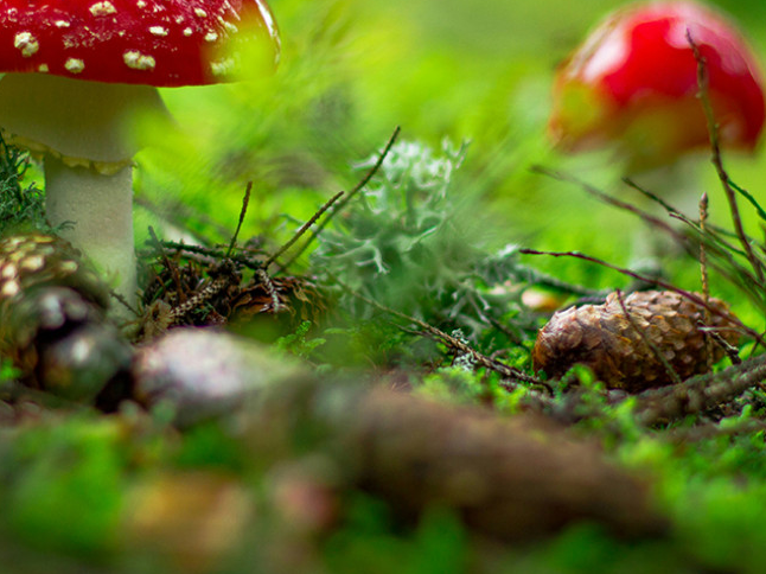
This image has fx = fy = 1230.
(1) How far away does the small pine cone at 638,339 sit from the point where this was shot? Tell me briefly.
Solution: 27.2 cm, roughly.
(2) How far from the small pine cone at 638,339 is the mushroom stem at 80,159? Answer in a sentence.
Solution: My estimate is 13.4 cm.
(3) Is pixel 293,467 nearer to the point the photo was taken from than pixel 640,326? (Y/N)
Solution: Y
(4) Depth reading at pixel 640,324? Tell me briefly.
Solution: Approximately 27.6 cm.
(5) How far into the scene is the mushroom stem at 80,159, counting from the camera? Tell me briefly.
Solution: Roughly 28.8 cm.
(6) Estimate the distance that separates pixel 640,326 and the fly agaric mushroom at 75,34. Tell me briefly.
Solution: About 13.8 cm.
